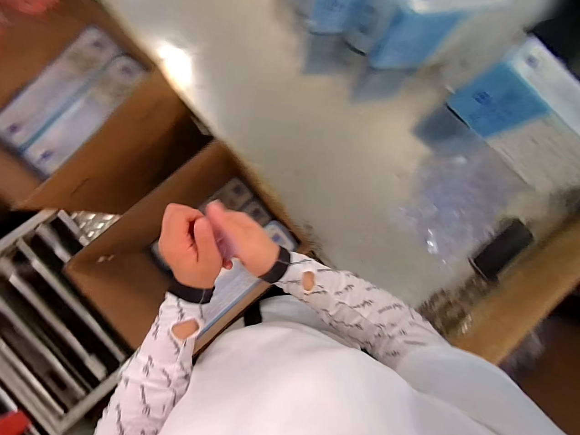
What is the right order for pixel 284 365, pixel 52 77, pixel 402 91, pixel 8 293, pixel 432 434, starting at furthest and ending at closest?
pixel 8 293 > pixel 402 91 > pixel 52 77 > pixel 284 365 > pixel 432 434

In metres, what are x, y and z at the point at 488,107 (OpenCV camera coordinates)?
(0.421, -0.232, 0.547)

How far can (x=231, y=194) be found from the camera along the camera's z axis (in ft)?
2.410

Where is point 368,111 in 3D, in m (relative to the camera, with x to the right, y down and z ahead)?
(0.239, -0.324, 0.789)

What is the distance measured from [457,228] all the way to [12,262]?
4.256 feet

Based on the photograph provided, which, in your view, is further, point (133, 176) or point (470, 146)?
point (133, 176)

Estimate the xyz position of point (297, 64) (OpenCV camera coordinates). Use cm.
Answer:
(2.1, -46.1, 78.2)

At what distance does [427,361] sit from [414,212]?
1.253ft

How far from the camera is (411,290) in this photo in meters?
0.593

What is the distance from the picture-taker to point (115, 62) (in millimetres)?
572

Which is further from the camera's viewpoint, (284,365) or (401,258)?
(401,258)

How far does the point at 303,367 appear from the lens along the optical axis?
270 mm

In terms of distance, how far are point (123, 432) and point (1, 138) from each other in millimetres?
646

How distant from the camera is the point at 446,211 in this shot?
1.948 feet

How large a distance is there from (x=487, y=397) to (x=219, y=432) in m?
0.244

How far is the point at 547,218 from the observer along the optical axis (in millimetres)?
643

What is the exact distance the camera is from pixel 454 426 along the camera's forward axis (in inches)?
7.46

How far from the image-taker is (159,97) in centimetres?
52.7

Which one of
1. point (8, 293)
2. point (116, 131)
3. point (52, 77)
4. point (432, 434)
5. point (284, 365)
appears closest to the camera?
point (432, 434)

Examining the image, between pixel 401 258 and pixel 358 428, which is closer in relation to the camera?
pixel 358 428

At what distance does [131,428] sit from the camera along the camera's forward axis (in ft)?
0.946

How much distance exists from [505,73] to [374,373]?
1.941 ft

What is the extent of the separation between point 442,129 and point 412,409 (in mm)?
610
